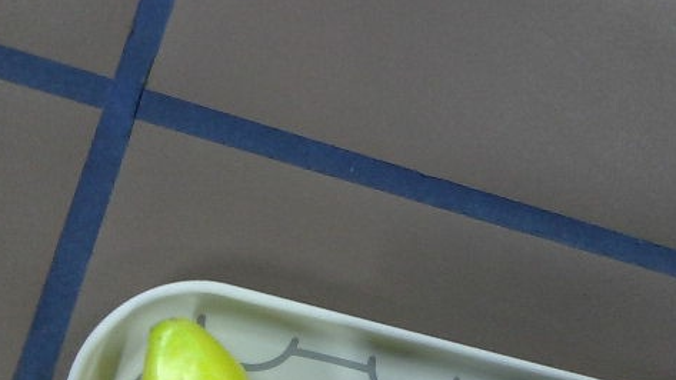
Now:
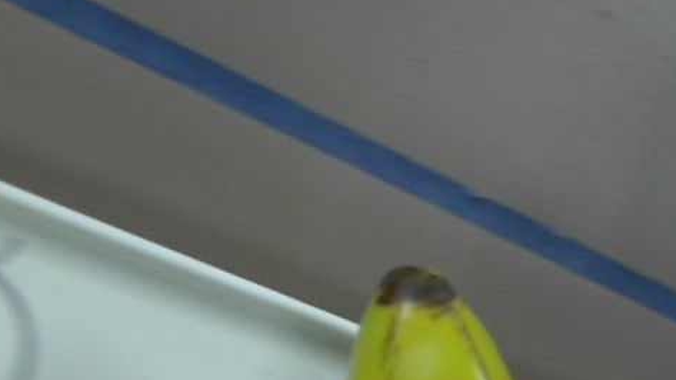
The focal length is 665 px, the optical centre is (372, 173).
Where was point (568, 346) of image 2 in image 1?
out of view
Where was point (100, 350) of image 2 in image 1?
out of view
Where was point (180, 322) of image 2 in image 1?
out of view
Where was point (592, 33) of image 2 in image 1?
out of view
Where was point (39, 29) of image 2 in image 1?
[439, 220]
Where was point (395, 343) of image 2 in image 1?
out of view
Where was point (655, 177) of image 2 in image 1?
out of view
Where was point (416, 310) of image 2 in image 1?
out of view
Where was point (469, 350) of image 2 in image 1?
out of view
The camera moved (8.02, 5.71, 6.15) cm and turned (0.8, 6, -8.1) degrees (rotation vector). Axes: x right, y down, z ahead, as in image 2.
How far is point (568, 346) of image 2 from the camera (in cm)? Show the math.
Same point in image 1: out of view, so can't triangulate
Depth by eye ≈ 21.4 cm
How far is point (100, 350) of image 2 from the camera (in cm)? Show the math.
Same point in image 1: out of view, so can't triangulate
Depth by eye ≈ 16.5 cm
